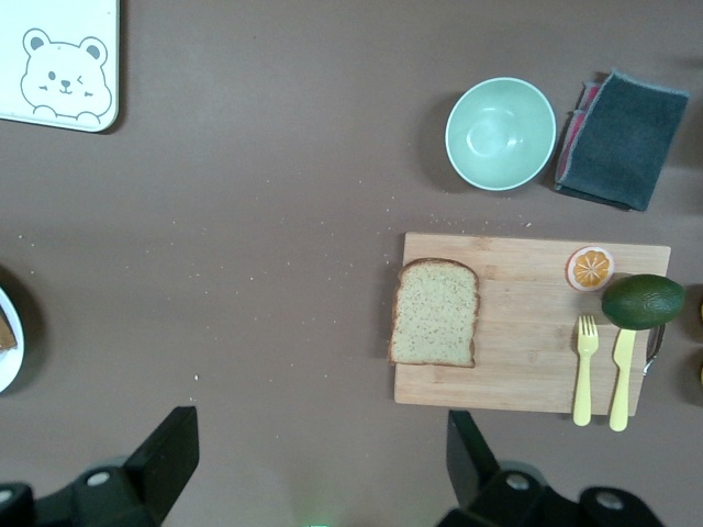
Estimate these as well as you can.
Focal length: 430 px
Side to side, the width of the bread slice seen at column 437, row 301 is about 105 mm.
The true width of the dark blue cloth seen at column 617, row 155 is 107 mm.
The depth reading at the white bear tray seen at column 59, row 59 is 518 mm.
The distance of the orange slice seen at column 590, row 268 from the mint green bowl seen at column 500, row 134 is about 202 mm.
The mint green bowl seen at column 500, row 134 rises 49 mm from the table.
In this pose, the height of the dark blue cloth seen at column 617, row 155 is 21 mm.
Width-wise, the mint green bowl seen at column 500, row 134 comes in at 118 mm.
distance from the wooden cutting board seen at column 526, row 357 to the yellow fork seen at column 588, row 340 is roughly 78 mm
